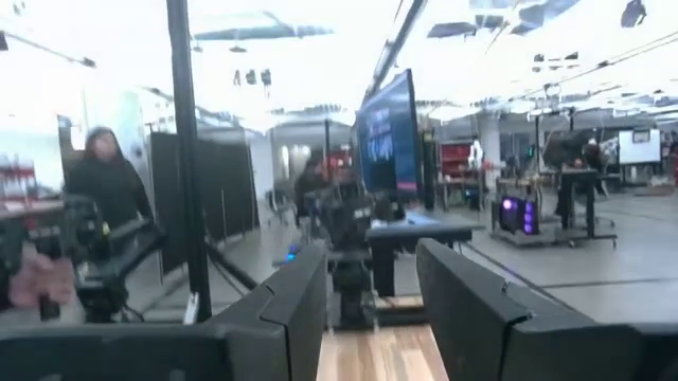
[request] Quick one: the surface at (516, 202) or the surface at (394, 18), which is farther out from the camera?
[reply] The surface at (516, 202).
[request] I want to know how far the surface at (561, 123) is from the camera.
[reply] Looks like 5.13 meters.
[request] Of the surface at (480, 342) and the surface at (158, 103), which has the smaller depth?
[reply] The surface at (480, 342) is the nearer one.
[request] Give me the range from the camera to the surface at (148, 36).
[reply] I'd say 3.40 meters.
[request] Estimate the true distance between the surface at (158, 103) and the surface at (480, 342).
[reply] About 4.94 meters, straight-line.
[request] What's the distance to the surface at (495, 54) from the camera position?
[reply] That's 4.73 meters.
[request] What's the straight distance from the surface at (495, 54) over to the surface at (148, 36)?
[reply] About 4.29 meters.
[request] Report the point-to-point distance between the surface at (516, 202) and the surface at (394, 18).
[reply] They're about 3.06 meters apart.
